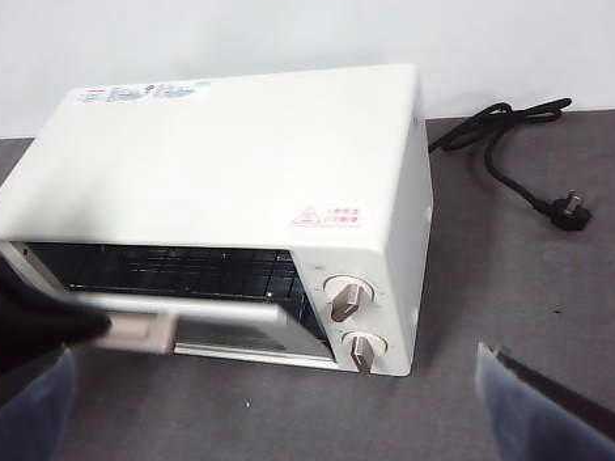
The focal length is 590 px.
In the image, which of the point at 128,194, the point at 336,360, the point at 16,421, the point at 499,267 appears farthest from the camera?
the point at 499,267

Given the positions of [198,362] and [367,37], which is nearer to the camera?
[198,362]

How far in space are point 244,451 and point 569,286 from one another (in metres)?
0.34

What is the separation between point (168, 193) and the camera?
46.5 cm

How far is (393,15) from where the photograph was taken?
0.67 m

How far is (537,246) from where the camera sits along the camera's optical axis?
0.60 m

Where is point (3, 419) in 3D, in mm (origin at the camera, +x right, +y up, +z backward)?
(-51, -32, -96)

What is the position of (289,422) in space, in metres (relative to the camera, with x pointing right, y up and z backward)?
(-0.016, -0.175, -0.532)

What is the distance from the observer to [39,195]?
1.649 ft

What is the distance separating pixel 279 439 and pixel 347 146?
267 mm

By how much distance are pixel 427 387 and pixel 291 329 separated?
0.493ft

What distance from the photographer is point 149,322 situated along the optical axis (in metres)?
0.43

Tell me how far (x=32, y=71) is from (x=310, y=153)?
57.8cm

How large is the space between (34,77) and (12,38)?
0.06 metres

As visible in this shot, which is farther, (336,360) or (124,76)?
(124,76)

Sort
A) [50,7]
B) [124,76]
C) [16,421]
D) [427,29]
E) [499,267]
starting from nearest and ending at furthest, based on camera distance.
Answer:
[16,421], [499,267], [427,29], [50,7], [124,76]

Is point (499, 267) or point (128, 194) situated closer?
point (128, 194)

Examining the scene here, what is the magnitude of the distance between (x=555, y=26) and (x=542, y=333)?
33.0 centimetres

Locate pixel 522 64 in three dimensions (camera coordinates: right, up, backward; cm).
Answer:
(24.3, 18.7, -68.8)

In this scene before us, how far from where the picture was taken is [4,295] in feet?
1.29

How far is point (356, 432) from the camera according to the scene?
512 mm

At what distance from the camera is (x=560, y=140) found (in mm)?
691

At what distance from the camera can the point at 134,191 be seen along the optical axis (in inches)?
18.77
